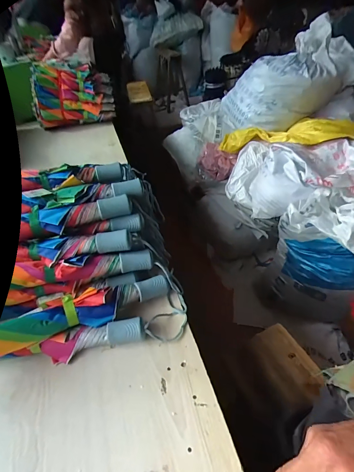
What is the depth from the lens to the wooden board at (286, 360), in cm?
60.4
